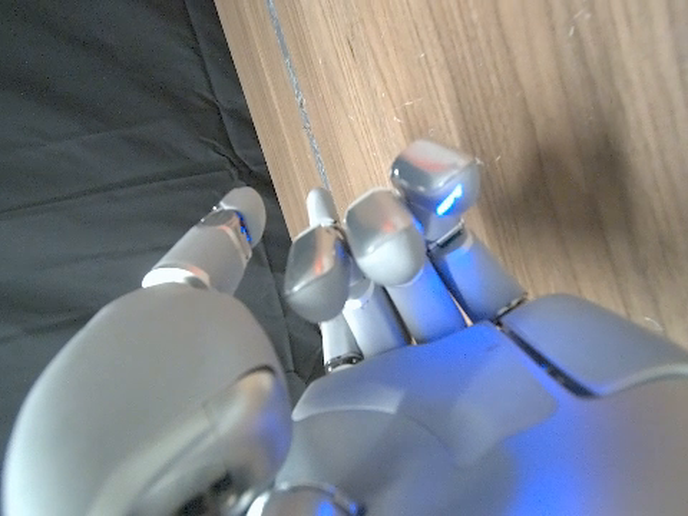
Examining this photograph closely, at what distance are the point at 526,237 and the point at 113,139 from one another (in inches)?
25.90

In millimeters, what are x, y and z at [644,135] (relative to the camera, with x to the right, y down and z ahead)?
(102, -38, 108)

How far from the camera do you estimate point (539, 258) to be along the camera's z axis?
158mm

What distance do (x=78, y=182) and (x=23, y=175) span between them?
0.072 meters

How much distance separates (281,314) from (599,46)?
1.993 feet

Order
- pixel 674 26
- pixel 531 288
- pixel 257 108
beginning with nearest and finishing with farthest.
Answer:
1. pixel 674 26
2. pixel 531 288
3. pixel 257 108

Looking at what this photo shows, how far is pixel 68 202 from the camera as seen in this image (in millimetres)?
540

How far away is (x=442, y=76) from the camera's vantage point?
179 millimetres

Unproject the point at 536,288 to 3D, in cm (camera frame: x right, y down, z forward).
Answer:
(10.0, 1.5, 16.4)

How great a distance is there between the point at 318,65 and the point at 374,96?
99mm

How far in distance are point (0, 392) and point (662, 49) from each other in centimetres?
81.2

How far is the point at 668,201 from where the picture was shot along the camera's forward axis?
0.107m

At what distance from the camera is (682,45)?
0.310 feet

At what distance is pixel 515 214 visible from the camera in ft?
0.534

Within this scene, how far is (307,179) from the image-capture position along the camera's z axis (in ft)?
1.423

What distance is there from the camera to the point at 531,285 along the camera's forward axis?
167 mm

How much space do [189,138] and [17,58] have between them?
26.5 cm

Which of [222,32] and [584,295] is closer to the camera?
[584,295]

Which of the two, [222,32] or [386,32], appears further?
[222,32]

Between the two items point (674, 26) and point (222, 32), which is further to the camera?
point (222, 32)

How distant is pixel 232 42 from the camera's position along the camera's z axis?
1.848ft

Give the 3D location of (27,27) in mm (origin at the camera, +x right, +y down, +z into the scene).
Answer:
(-512, -342, 532)

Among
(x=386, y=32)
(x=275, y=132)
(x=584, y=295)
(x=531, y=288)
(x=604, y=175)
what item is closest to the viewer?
(x=604, y=175)
